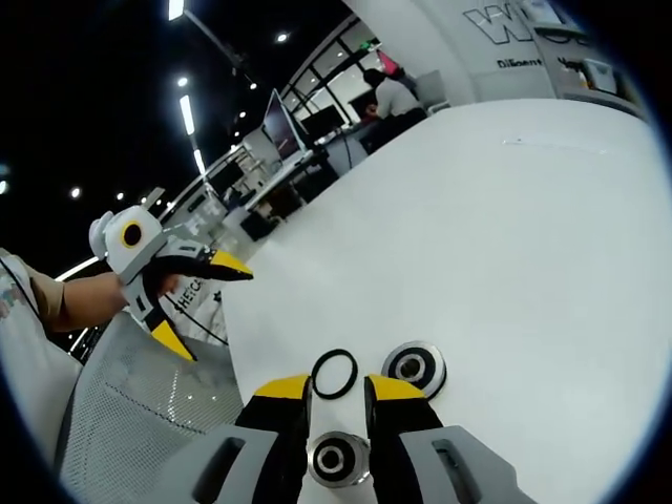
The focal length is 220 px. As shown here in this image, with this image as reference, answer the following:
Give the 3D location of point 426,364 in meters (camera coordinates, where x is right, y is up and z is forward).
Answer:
(0.054, -0.060, 0.120)

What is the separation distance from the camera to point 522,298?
0.402ft

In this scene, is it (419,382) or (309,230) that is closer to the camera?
(419,382)

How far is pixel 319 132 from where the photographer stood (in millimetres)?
2111

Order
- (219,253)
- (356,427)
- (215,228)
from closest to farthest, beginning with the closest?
1. (356,427)
2. (219,253)
3. (215,228)

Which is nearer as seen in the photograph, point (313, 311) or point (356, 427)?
point (356, 427)

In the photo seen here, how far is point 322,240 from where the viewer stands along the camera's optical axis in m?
0.38

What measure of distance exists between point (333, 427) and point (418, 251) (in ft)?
0.61

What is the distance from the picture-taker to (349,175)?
603mm

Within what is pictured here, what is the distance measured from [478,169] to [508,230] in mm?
162

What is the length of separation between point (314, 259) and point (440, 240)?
192 millimetres

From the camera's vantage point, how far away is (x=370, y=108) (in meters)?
1.74

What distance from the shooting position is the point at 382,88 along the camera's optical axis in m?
1.43

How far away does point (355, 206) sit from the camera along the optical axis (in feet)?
1.34

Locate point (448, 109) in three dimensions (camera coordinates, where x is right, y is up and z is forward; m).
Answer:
(0.491, 0.702, 0.714)

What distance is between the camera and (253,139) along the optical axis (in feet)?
12.91

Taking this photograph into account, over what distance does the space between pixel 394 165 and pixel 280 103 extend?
380 mm

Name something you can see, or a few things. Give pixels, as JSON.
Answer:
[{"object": "loose rubber ring", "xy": [334, 374]}]
